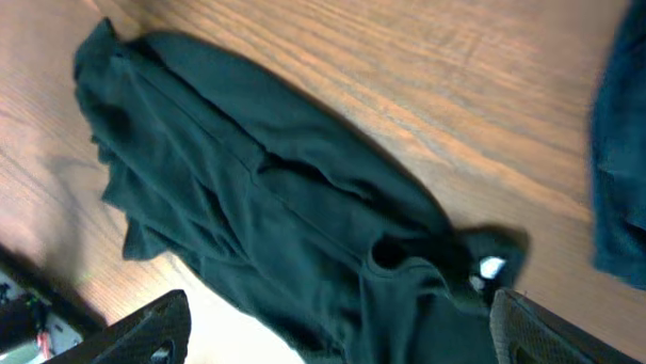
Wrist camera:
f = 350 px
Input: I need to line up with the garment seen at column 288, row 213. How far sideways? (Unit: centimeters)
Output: left by 4.7 centimeters
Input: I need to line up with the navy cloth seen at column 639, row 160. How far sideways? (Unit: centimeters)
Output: right by 19.7 centimeters
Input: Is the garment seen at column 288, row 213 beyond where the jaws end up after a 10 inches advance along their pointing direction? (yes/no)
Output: no
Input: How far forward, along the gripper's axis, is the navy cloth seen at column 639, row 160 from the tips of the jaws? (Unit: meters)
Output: 0.141 meters
